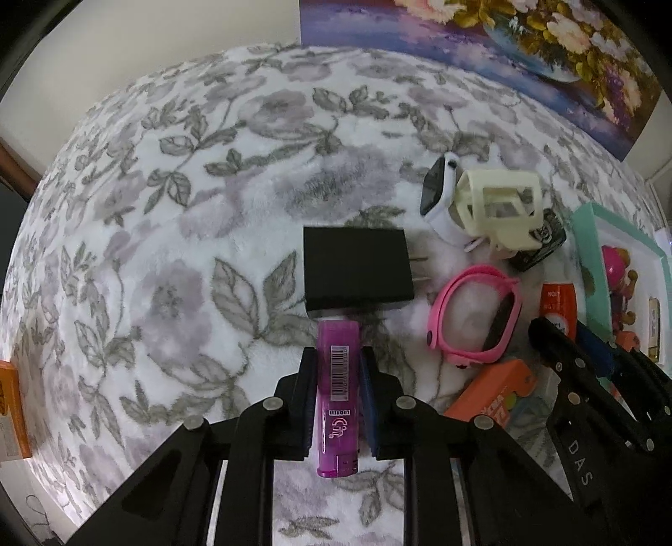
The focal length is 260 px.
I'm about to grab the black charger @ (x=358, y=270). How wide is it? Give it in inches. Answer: about 2.0 inches
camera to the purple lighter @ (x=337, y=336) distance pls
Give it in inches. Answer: about 4.8 inches
